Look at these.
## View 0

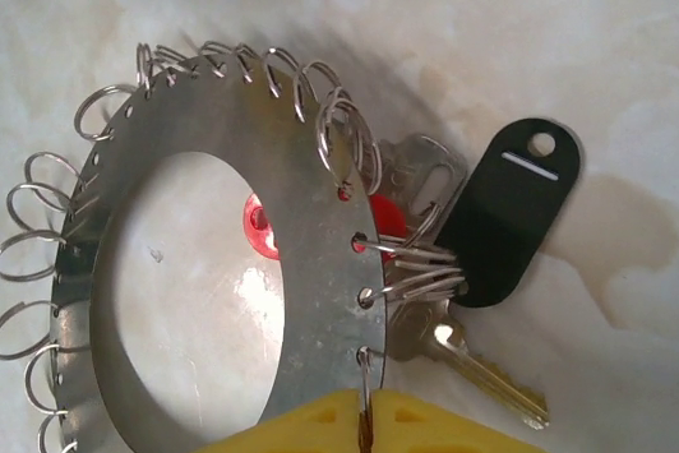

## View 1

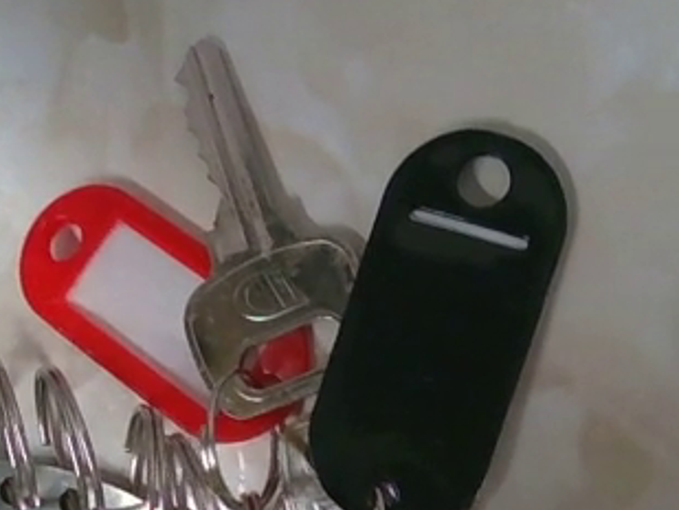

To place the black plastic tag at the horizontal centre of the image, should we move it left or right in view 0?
left

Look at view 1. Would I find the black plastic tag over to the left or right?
right

